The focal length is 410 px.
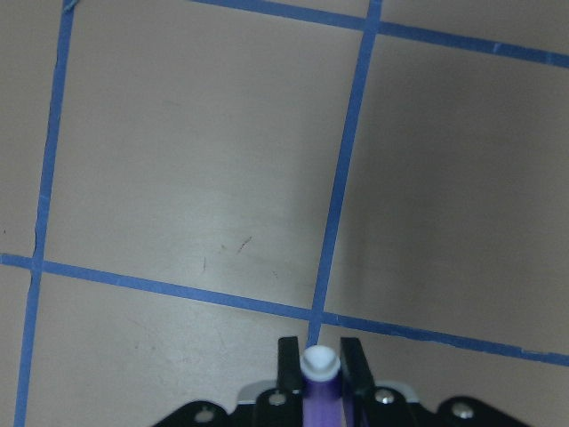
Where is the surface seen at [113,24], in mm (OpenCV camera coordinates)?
(-139, -153, 330)

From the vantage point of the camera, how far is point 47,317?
0.357 metres

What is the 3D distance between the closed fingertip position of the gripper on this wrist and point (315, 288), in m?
0.189

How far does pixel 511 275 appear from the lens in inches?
13.53

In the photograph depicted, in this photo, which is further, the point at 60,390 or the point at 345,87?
the point at 60,390

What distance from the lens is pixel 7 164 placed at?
0.344 m

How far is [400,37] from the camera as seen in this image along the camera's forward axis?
1.070 feet

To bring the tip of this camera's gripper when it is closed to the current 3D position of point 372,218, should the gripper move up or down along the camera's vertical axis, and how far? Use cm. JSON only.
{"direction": "up", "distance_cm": 5.5}

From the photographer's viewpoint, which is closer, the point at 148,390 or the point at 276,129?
the point at 276,129

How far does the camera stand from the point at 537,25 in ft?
1.056

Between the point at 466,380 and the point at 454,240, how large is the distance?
12.3 centimetres

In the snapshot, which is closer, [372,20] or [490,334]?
[372,20]

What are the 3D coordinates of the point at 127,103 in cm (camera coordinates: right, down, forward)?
(-13.0, -9.1, 33.7)

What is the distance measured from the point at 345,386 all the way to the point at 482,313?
268mm

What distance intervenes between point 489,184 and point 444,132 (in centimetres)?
5.7

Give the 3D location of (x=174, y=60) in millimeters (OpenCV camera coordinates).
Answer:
(-90, -124, 332)

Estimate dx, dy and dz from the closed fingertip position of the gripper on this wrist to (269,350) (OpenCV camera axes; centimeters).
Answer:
(-2.7, 6.0, 19.5)

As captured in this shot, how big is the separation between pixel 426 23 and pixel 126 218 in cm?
29.0

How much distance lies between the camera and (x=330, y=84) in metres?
0.331

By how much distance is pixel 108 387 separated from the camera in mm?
363

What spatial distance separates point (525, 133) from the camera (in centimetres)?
33.1

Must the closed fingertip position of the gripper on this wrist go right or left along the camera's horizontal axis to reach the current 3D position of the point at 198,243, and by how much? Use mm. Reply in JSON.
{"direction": "left", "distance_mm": 87}

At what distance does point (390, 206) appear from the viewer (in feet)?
1.116

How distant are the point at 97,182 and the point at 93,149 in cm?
2.7

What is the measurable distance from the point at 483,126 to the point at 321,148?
13.1cm
